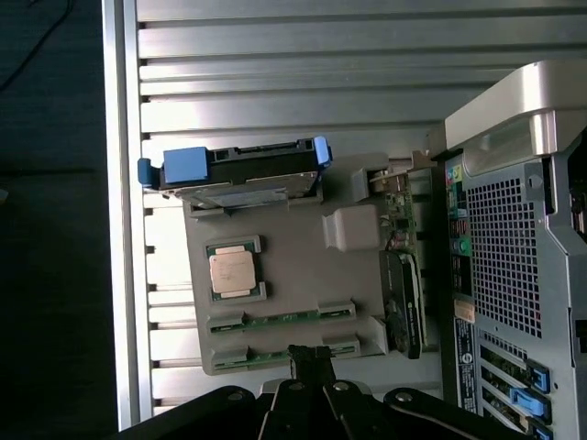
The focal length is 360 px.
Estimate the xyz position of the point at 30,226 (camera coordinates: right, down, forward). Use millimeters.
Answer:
(-900, 9, 1227)

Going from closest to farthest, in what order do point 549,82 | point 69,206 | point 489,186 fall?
point 549,82, point 489,186, point 69,206

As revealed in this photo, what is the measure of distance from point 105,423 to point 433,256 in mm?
1288

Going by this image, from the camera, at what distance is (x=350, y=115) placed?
0.387 meters

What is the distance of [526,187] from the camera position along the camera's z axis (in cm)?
23.0

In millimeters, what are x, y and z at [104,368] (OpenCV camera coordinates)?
(-634, 484, 1203)

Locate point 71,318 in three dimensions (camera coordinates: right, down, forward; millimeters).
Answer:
(-748, 320, 1212)

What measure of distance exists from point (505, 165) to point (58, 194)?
1.366m

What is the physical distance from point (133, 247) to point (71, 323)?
1.065m

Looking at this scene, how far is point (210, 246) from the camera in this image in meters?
0.359

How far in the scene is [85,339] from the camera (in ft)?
3.964

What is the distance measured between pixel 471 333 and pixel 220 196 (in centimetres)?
27.0

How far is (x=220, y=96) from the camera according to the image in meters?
0.383

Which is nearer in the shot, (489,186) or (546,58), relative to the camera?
(489,186)

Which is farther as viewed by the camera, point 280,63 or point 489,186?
point 280,63

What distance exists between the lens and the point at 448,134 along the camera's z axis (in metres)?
0.325

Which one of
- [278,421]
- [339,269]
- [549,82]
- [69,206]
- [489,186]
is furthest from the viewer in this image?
[69,206]

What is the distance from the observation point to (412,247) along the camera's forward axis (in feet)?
0.994

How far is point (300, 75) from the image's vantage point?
386 millimetres

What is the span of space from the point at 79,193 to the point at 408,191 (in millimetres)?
1250

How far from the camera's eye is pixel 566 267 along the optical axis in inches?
8.42

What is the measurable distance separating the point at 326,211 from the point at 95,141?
1153mm
